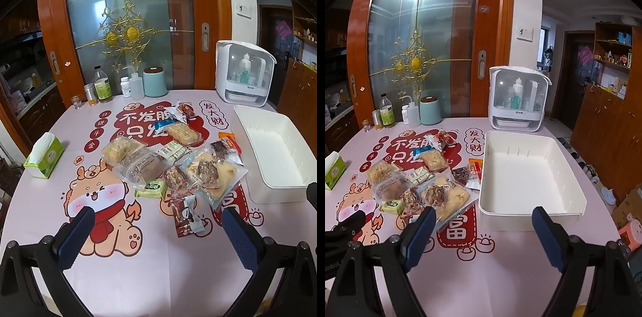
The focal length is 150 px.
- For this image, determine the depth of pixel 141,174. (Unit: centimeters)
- about 31.3 cm
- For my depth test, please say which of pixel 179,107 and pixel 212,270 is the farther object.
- pixel 179,107
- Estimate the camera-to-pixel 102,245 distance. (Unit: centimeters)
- about 25.2 cm
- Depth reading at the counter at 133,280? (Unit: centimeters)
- about 20.3 cm
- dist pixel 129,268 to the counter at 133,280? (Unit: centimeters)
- about 2.5 cm
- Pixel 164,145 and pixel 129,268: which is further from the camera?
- pixel 164,145
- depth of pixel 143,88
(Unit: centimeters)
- about 65.6 cm
